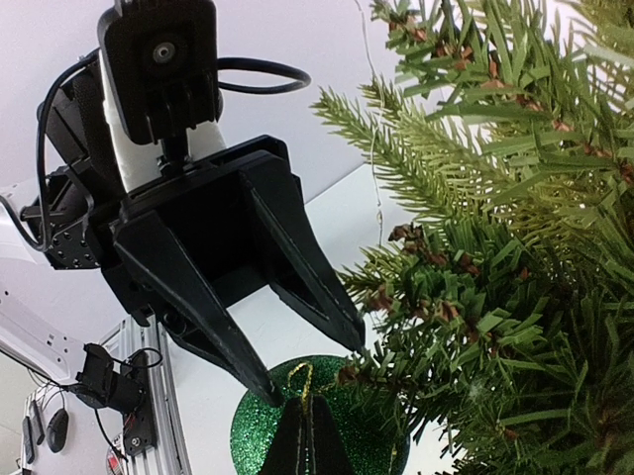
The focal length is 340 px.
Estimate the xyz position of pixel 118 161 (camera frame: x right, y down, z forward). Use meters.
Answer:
(-0.085, -0.034, 0.132)

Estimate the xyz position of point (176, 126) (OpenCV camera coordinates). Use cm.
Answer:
(-4.7, -3.9, 10.9)

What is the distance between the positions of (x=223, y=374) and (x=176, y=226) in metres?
0.412

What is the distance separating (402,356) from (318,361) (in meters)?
0.040

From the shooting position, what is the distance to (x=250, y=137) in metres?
0.527

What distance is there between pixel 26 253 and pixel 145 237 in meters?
0.191

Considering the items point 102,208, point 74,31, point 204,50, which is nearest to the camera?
point 204,50

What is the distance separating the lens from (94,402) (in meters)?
0.404

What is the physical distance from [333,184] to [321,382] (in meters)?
0.555

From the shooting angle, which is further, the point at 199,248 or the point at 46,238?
the point at 46,238

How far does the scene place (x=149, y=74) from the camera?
0.091 meters

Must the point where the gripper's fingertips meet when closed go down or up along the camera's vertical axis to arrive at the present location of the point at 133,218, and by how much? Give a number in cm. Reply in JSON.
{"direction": "up", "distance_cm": 5.9}

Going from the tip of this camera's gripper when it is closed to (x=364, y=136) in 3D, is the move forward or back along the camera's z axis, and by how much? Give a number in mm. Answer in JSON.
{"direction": "forward", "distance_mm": 30}

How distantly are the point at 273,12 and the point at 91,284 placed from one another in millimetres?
581

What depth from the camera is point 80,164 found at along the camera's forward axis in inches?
6.93

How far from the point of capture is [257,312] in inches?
20.57

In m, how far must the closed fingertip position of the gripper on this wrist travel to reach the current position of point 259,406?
0.021

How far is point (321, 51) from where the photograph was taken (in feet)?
1.613

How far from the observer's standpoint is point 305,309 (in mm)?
135

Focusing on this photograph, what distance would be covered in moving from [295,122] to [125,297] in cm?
46.3

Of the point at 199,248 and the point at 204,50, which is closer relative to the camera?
the point at 204,50

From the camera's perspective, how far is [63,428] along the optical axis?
0.517 metres

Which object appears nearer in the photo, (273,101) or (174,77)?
(174,77)

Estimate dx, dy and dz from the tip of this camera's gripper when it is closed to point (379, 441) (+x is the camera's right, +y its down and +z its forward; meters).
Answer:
(0.023, 0.013, 0.000)

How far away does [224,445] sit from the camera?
1.291 feet

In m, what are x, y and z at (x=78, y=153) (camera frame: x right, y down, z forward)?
(-0.142, -0.052, 0.172)

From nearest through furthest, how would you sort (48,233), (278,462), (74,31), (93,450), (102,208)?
(278,462) → (102,208) → (48,233) → (74,31) → (93,450)
